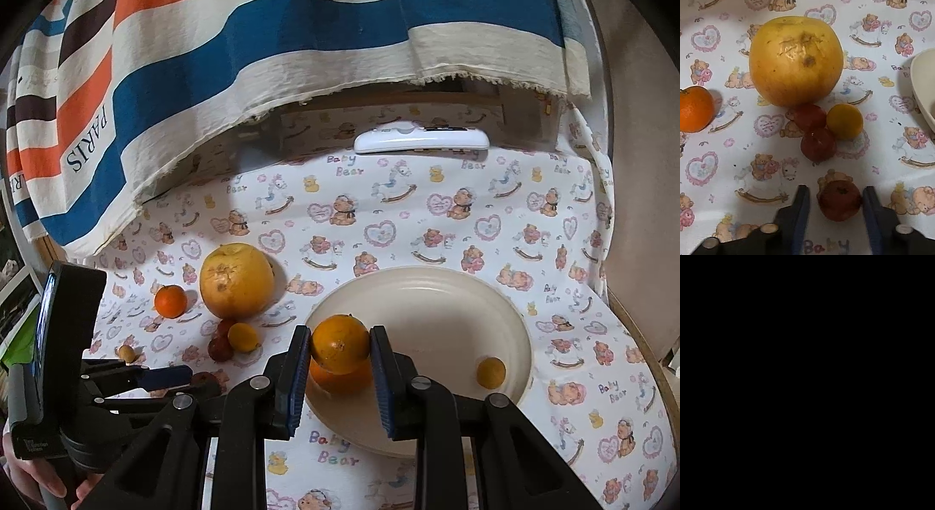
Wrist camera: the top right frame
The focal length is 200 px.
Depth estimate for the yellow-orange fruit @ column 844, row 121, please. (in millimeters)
151 mm
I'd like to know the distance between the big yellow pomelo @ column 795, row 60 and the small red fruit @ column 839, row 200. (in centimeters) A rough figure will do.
10 cm
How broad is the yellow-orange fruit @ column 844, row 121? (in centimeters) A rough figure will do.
3 cm
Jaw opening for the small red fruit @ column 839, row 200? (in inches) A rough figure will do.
1 in
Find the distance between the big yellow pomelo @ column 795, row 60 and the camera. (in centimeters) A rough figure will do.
14 cm
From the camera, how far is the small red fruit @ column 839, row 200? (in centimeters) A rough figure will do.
12 cm
